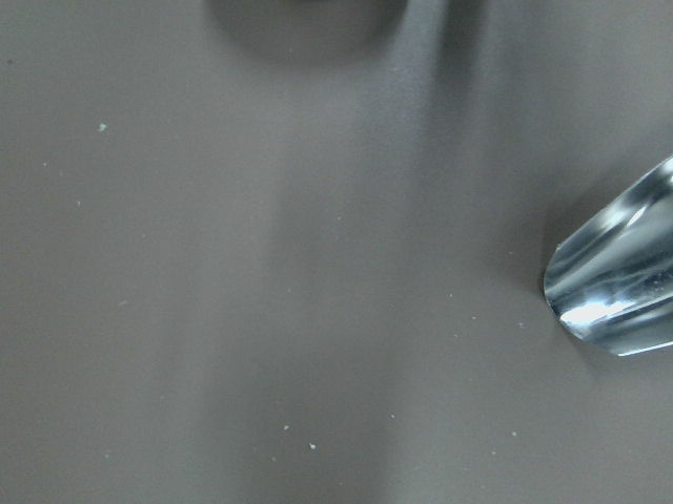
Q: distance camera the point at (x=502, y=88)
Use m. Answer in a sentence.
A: Seen from the camera, the point at (x=502, y=88) lies at a depth of 0.30 m.
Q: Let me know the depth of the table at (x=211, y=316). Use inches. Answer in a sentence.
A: The table at (x=211, y=316) sits 12 in from the camera.
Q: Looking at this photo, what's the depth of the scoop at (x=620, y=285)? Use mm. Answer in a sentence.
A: From where the picture was taken, the scoop at (x=620, y=285) is about 269 mm away.
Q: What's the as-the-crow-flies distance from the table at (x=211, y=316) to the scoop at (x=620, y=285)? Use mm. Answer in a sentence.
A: The distance of the table at (x=211, y=316) from the scoop at (x=620, y=285) is about 240 mm.
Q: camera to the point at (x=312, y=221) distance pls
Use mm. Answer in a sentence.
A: Measured from the camera, the point at (x=312, y=221) is 305 mm away.
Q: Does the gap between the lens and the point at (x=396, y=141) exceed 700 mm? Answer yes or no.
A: no
